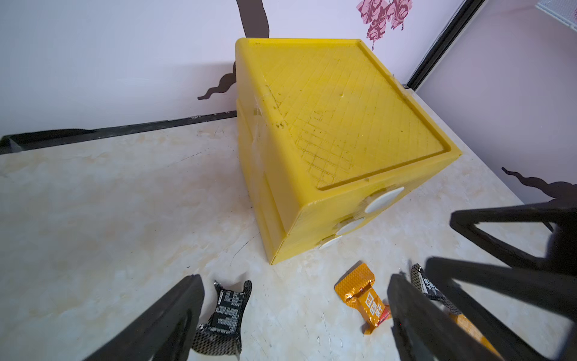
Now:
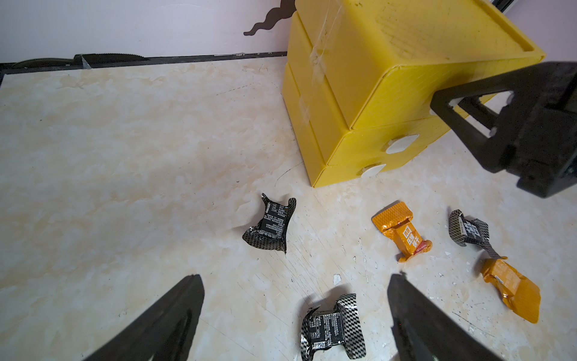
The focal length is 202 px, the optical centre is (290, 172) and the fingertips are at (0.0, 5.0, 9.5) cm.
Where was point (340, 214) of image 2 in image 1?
[301, 287]
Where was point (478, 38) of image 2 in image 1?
[401, 140]
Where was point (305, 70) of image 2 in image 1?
[251, 153]
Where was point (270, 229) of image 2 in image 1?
[223, 324]
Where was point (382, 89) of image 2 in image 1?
[305, 215]
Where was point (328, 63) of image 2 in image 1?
[264, 163]
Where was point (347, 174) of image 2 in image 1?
[304, 247]
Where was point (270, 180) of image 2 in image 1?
[225, 259]
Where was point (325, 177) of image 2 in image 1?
[281, 254]
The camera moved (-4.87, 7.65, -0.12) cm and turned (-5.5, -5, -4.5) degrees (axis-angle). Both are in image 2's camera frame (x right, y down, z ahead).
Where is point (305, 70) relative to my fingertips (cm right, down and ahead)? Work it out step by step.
In image 1: (251, 153)
Lens distortion: small, but non-square pixels can throw off triangulation
Depth ≈ 27.2 cm
Right of the camera ≈ 2.0 cm
Down from the camera ≈ -12.9 cm
From the fingertips = (right, down, depth) − fingertips = (2.0, -12.9, 27.2) − (0.0, 5.0, 9.5) = (2.0, -17.9, 17.7) cm
Would the fingertips close on that exact spot? no
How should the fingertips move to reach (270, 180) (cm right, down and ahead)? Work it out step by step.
In image 1: (225, 259)
Lens distortion: small, but non-square pixels can throw off triangulation
Depth ≈ 33.5 cm
Right of the camera ≈ -3.4 cm
Down from the camera ≈ 1.2 cm
From the fingertips = (right, down, depth) − fingertips = (-3.4, 1.2, 33.5) − (0.0, 5.0, 9.5) = (-3.4, -3.8, 24.0) cm
Would the fingertips close on that exact spot? no
